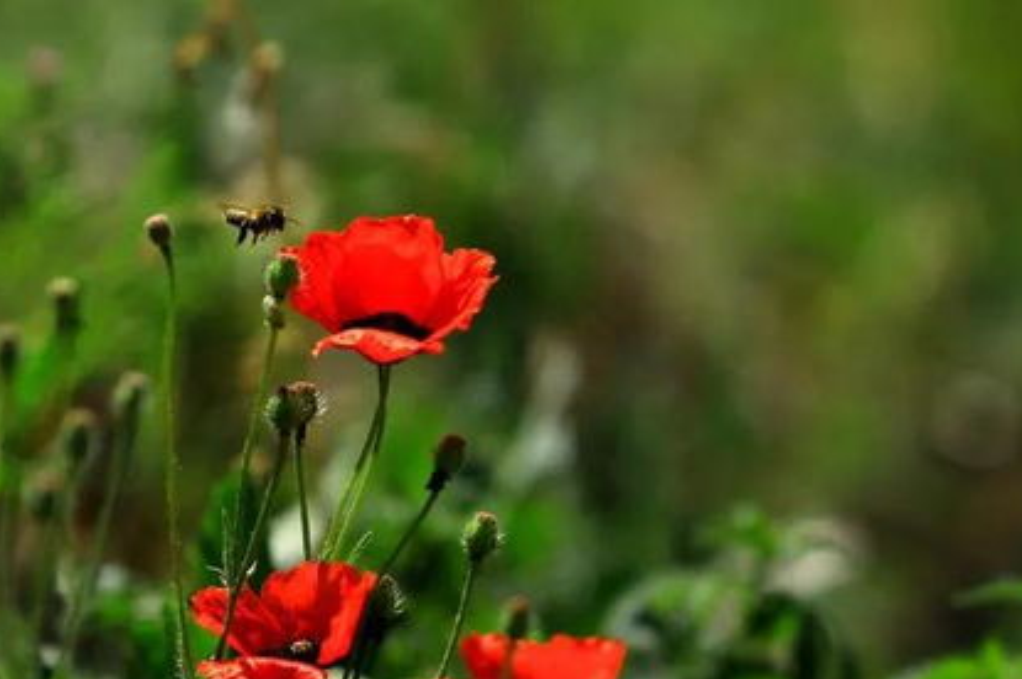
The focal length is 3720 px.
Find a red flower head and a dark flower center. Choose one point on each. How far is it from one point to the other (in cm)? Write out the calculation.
Red flower head: at (387, 286), depth ~ 89.6 cm
Dark flower center: at (390, 325), depth ~ 90.1 cm
Gap in the image plane ~ 0.9 cm
Depth gap = 90.1 - 89.6 = 0.5 cm
Straight-line distance = sqrt(gap in the image plane**2 + depth gap**2) = sqrt(0.9**2 + 0.5**2) = 1.0 cm
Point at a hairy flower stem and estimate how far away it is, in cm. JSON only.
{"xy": [173, 476], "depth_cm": 89.4}
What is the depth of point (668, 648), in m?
1.224
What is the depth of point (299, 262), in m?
0.895
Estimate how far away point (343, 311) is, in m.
0.898
